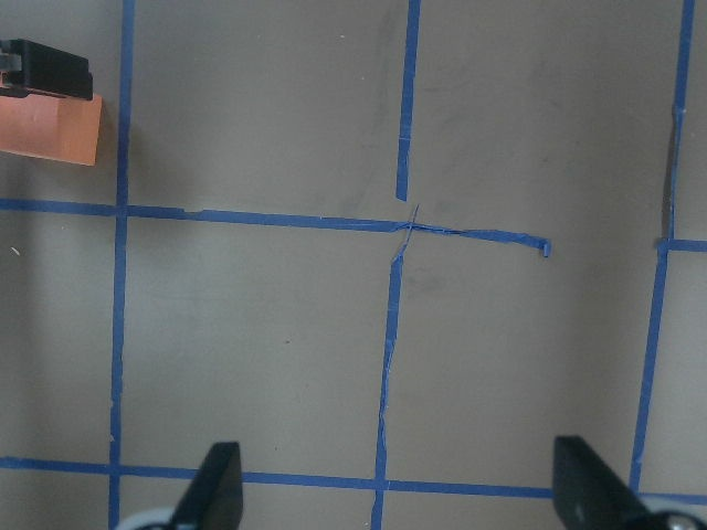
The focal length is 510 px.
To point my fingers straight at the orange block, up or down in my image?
Up.
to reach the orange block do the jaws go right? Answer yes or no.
No.
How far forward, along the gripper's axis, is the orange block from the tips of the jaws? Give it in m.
Approx. 0.234 m.
